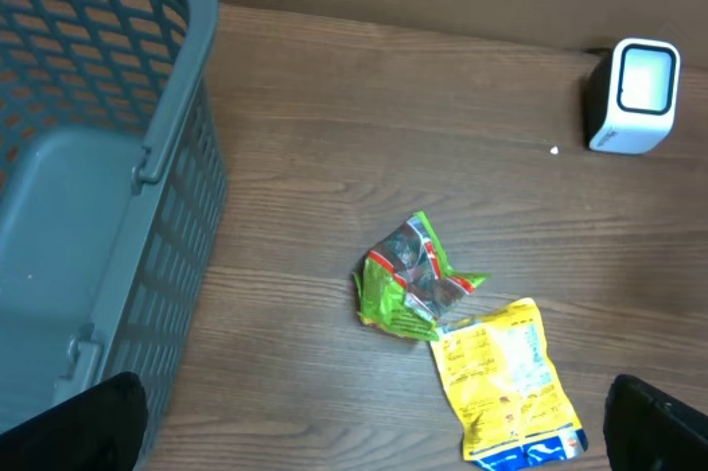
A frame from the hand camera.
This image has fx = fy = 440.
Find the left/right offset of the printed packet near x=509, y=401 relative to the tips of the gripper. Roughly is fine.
15 cm right
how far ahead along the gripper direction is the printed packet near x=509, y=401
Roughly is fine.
28 cm
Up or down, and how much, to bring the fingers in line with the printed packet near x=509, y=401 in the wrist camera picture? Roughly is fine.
29 cm down
